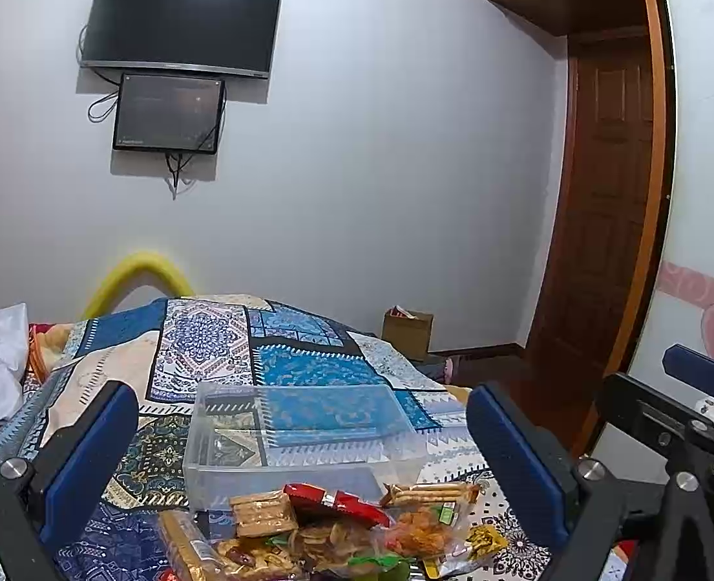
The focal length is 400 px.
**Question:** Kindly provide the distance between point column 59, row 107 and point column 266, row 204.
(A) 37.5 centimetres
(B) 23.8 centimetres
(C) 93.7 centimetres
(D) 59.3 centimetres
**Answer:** (C) 93.7 centimetres

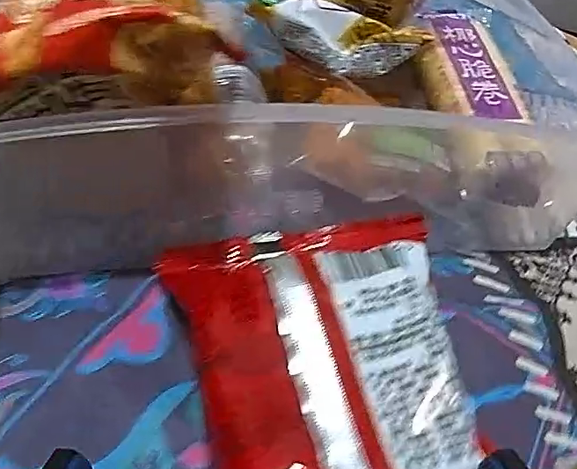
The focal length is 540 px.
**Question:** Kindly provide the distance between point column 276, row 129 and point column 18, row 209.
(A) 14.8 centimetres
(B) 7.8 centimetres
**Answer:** (B) 7.8 centimetres

